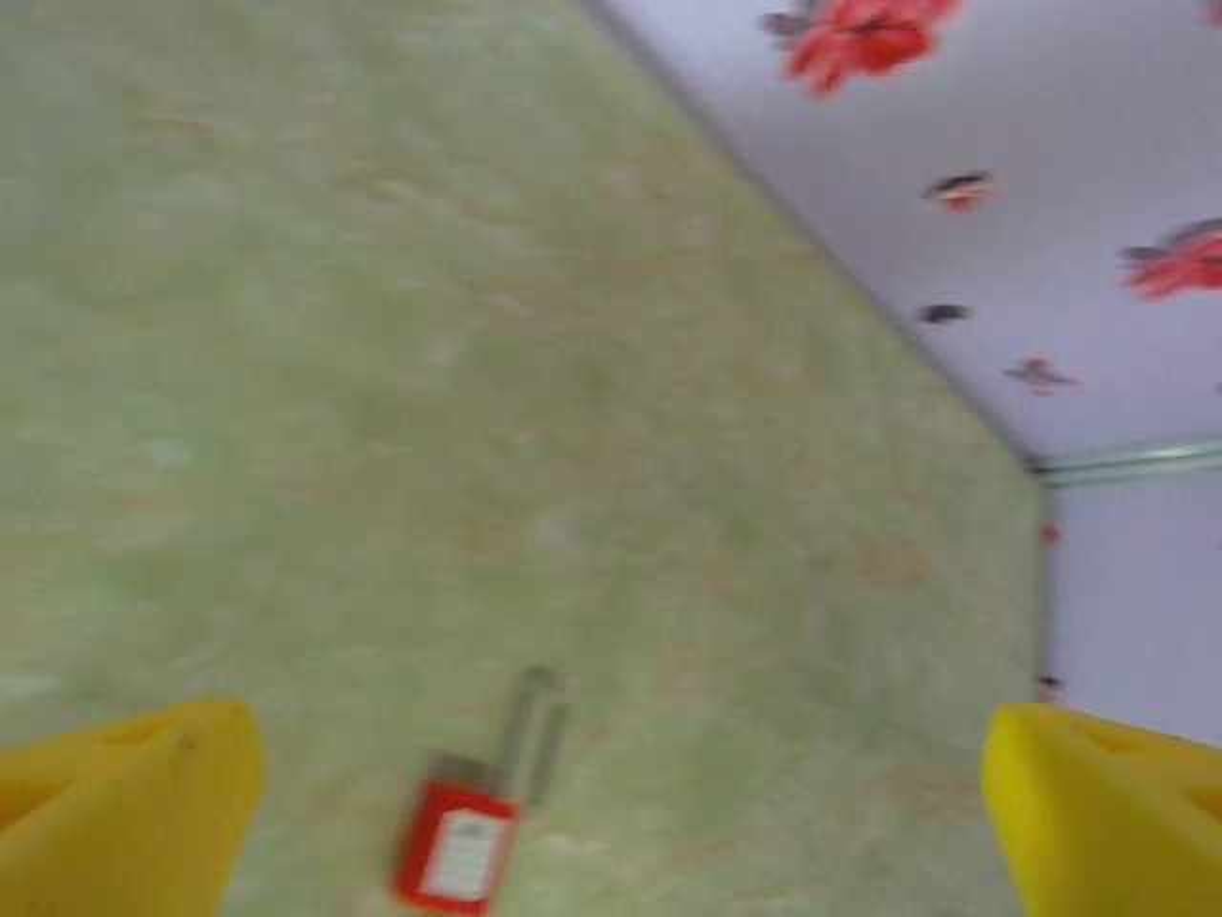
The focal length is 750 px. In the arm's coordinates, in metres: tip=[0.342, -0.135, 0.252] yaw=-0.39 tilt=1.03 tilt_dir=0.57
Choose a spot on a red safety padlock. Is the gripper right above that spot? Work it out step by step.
Red safety padlock: pixel (455, 851)
Spot straight below the gripper: (161, 665)
Offset right in the image ≈ 0.112 m
Offset up in the image ≈ -0.071 m
Image right, in the arm's axes = (cos(yaw), sin(yaw)) = (cos(-0.39), sin(-0.39)) = (0.925, -0.380)
Image up, in the arm's axes = (-sin(yaw), cos(yaw)) = (0.380, 0.925)
Move = offset right · image right + offset up · image up = 0.112 · (0.925, -0.380) + (-0.071) · (0.380, 0.925) = (0.077, -0.108) m
New position = tip + move = (0.342, -0.135) + (0.077, -0.108) = (0.419, -0.243) m
Distance to move = √(0.077² + (-0.108)²) = 0.133 m
Lined up (within 0.02 m)? 0.133 ≥ 0.02, so no
